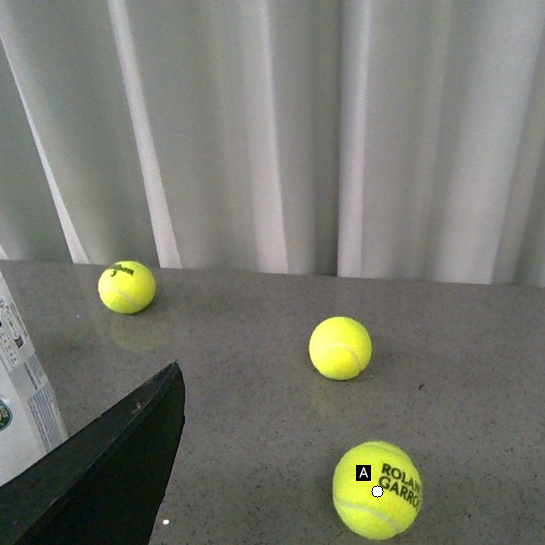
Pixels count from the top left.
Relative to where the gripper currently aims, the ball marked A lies 3 centimeters right and 22 centimeters down.
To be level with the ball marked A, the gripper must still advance 12 centimeters.
